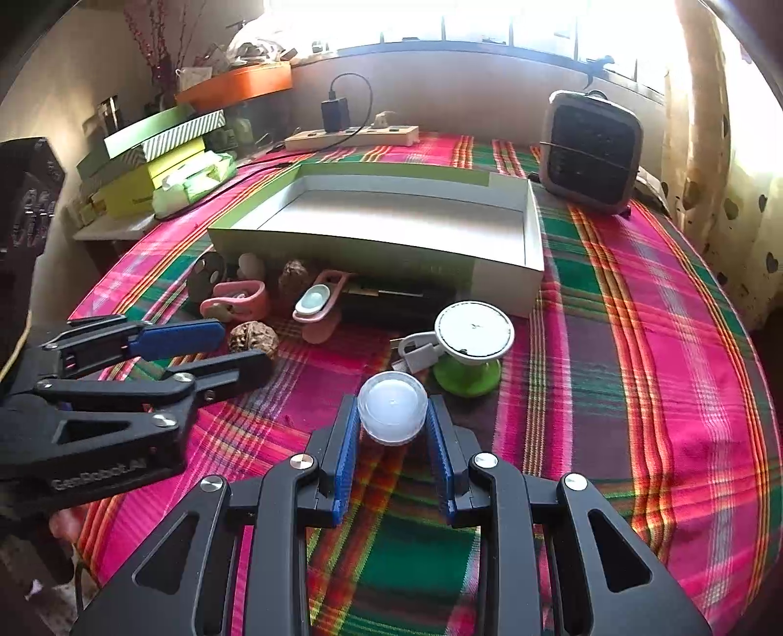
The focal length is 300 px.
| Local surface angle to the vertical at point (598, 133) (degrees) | 7 |
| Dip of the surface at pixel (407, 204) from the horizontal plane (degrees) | 2 |
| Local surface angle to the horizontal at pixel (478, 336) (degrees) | 1 |
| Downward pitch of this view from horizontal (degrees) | 46 |
